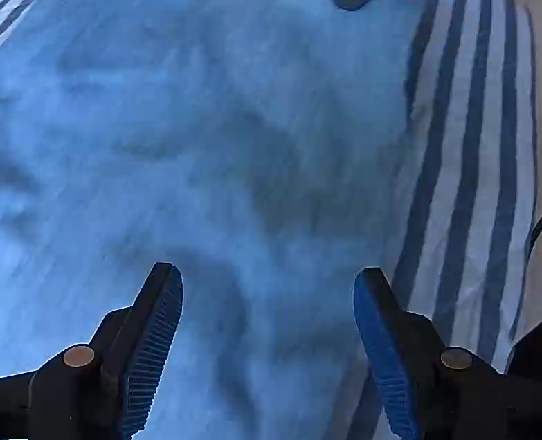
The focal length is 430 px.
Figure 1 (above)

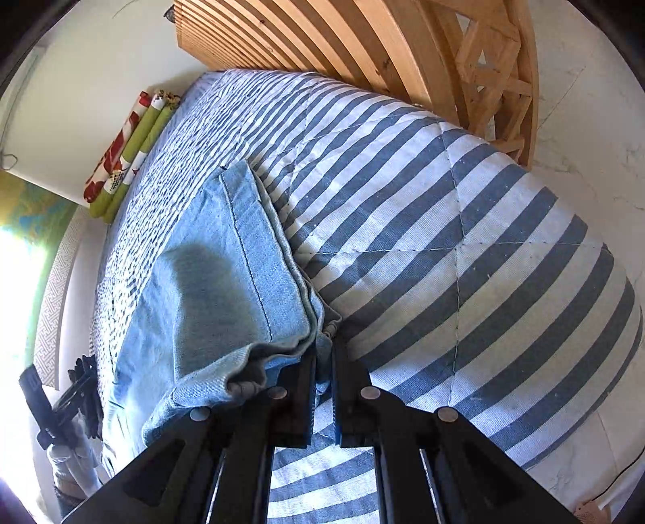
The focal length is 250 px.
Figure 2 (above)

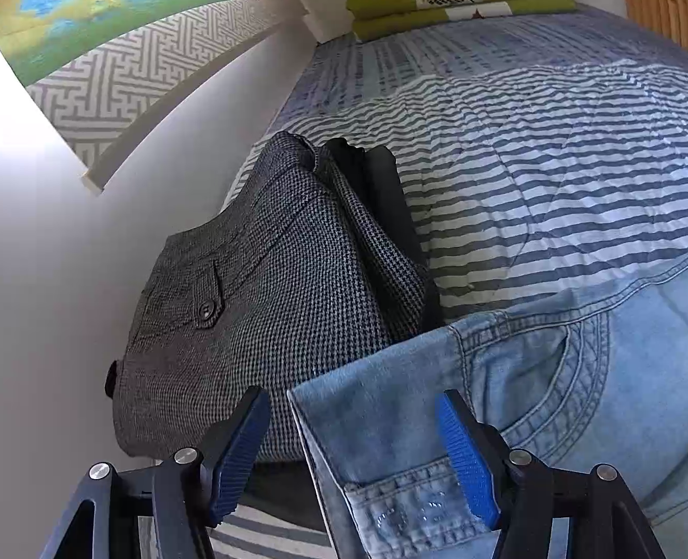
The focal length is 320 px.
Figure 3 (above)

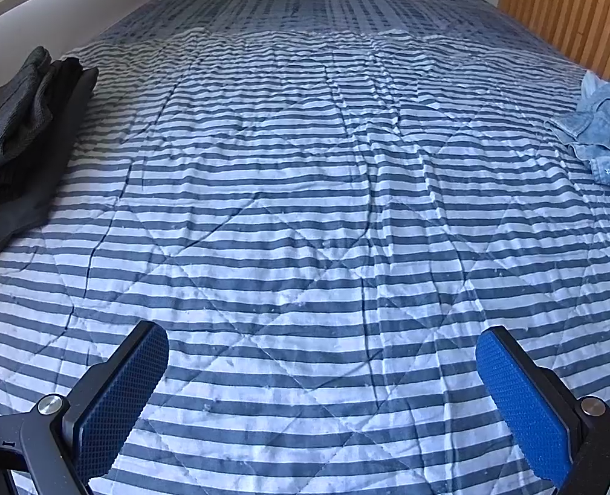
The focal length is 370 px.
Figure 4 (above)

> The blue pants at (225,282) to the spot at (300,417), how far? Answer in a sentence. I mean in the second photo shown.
The real-world distance between the blue pants at (225,282) and the spot at (300,417) is approximately 12.6 centimetres.
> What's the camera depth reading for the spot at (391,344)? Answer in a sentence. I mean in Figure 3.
The z-distance from the camera to the spot at (391,344) is 15.0 centimetres.
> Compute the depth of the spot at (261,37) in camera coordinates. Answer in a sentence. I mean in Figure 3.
The z-distance from the camera to the spot at (261,37) is 65.1 centimetres.
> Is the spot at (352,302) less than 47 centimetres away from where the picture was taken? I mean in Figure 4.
yep
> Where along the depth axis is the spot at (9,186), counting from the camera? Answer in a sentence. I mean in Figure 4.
The spot at (9,186) lies at roughly 33.3 centimetres from the camera.
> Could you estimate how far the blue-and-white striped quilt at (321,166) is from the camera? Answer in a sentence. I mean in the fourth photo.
Measured from the camera, the blue-and-white striped quilt at (321,166) is 40.0 centimetres away.
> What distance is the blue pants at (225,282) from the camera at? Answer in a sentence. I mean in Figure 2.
The camera is separated from the blue pants at (225,282) by 17.2 centimetres.
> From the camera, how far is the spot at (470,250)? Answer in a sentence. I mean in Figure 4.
The image puts the spot at (470,250) at a depth of 32.8 centimetres.
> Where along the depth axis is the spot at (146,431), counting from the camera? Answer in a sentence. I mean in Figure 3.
In camera coordinates, the spot at (146,431) has a depth of 19.2 centimetres.
